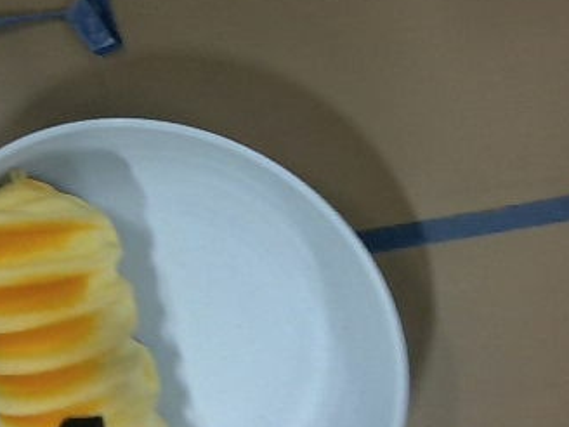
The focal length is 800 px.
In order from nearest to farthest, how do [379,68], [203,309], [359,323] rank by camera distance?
[379,68]
[359,323]
[203,309]

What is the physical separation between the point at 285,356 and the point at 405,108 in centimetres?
11.2

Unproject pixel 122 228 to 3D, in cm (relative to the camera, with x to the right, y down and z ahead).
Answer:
(-6.4, 0.6, 31.9)

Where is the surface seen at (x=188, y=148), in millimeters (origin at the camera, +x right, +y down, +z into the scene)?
(-34, -23, 286)

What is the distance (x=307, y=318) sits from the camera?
0.320m

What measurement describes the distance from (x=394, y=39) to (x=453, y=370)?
0.133 m

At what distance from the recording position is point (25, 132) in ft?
1.028

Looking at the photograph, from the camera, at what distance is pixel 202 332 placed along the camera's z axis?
331mm

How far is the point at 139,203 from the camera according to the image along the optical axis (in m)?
0.313

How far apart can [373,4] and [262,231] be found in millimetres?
95

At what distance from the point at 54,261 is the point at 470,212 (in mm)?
152

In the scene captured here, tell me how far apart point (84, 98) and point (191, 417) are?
140 mm

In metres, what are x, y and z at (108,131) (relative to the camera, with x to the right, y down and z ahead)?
(-0.062, -0.029, 0.282)

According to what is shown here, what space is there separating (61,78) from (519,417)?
222 mm

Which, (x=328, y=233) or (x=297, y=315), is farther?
(x=297, y=315)

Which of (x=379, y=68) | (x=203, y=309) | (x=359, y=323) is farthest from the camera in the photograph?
(x=203, y=309)

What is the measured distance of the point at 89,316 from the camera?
0.299 meters

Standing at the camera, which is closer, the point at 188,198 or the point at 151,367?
the point at 188,198

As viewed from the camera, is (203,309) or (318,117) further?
(203,309)

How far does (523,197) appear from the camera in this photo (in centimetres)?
29.2

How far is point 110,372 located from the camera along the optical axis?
30.8 centimetres

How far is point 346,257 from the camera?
0.940 feet

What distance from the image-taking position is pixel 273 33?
0.932 feet
